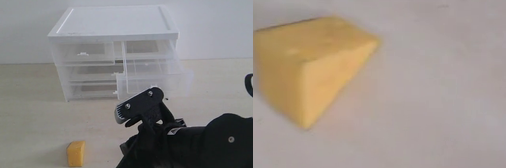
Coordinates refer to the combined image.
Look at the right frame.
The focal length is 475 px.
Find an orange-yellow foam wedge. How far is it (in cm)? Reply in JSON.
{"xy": [310, 65], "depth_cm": 23.5}
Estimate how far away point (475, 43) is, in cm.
28.4
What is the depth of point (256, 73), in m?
0.28
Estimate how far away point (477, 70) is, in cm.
27.5
